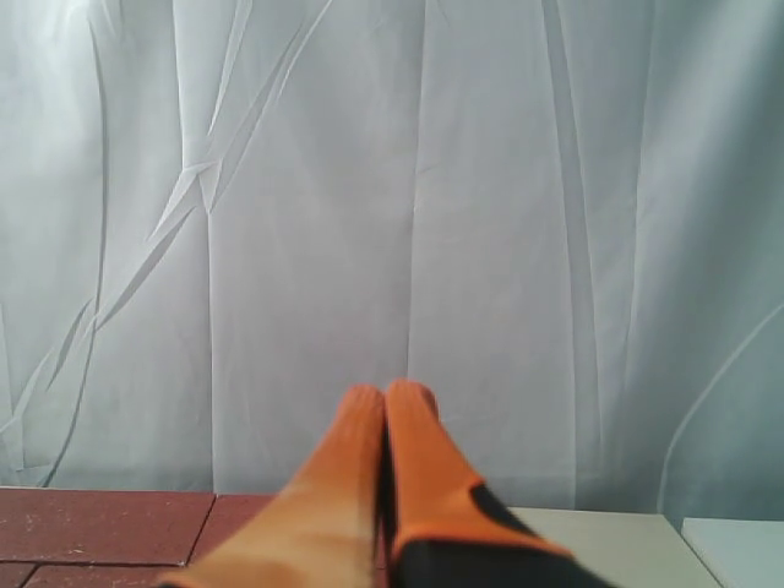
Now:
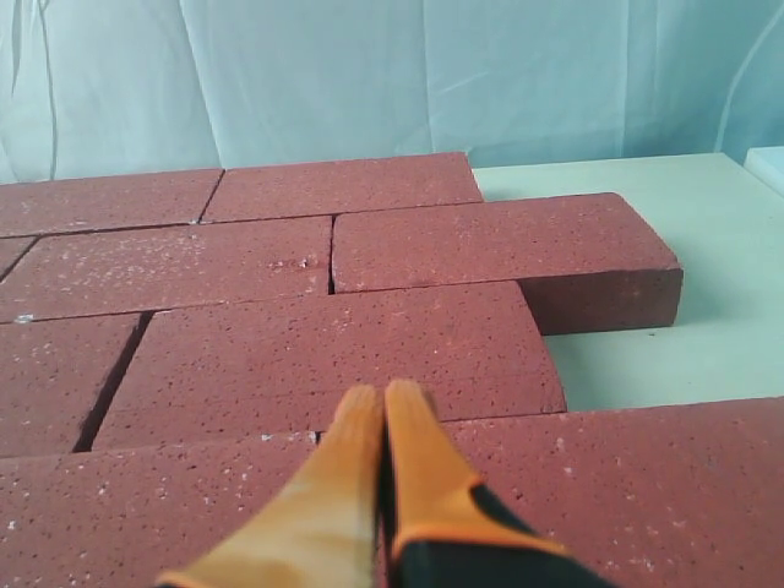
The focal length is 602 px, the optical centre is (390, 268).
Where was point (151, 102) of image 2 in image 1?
[164, 411]
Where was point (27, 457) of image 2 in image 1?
out of view
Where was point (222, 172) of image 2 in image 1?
[214, 498]
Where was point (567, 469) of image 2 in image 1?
out of view
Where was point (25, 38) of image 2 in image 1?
[70, 350]
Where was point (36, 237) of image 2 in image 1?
[35, 564]
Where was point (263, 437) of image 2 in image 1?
out of view
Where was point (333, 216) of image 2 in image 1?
hidden
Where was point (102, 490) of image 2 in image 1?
out of view
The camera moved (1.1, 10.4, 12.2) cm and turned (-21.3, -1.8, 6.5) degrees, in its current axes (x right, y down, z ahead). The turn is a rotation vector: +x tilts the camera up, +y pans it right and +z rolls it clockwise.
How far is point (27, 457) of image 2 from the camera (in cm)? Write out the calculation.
Same point in image 1: out of view, so can't triangulate
Depth by eye ≈ 29.2 cm
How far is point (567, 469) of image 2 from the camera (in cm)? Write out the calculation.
Same point in image 1: out of view, so can't triangulate
Depth by eye ≈ 26.6 cm
